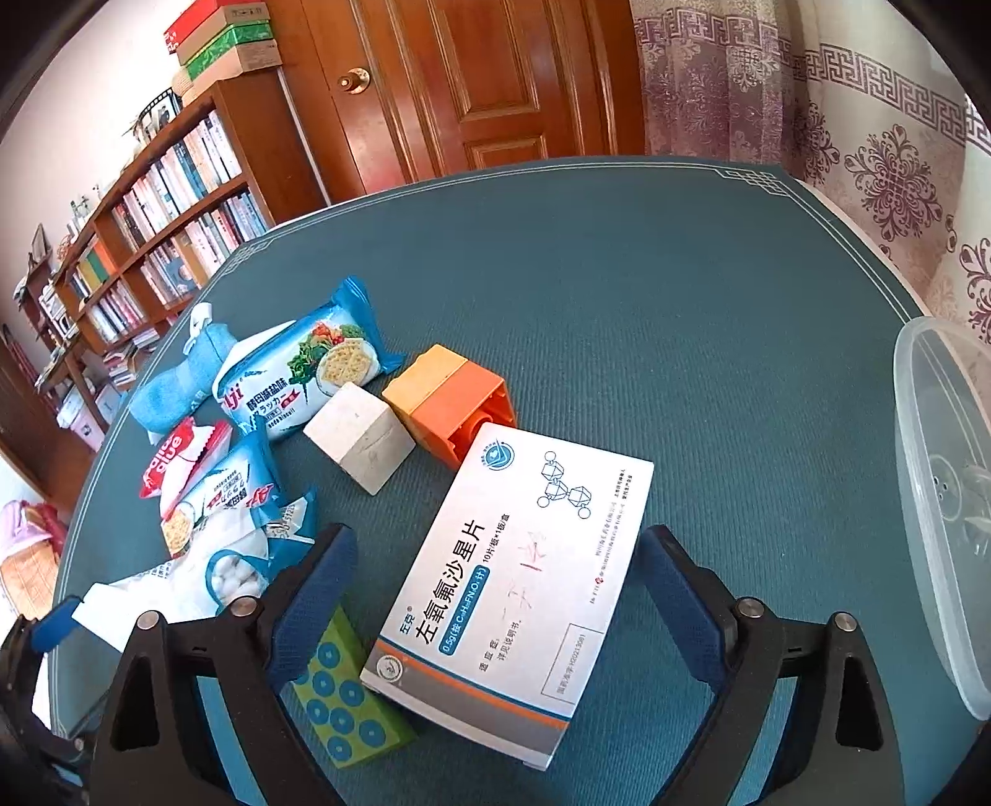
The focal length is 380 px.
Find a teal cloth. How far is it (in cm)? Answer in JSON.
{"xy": [686, 314], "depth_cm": 17.9}
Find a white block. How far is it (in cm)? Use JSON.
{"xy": [356, 426], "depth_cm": 13.6}
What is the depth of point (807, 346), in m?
0.151
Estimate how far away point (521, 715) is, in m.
0.078
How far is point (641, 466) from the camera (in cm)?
11.0
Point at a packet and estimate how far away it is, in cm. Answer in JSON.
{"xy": [287, 371], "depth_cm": 15.9}
